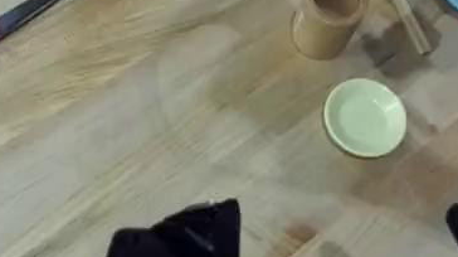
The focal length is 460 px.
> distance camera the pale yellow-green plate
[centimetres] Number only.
43.9
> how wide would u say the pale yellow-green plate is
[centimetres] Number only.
7.9
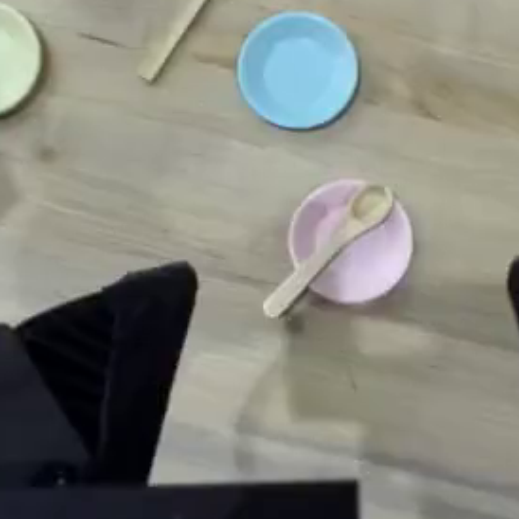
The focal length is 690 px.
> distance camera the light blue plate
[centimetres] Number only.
45.7
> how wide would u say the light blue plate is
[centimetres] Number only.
7.9
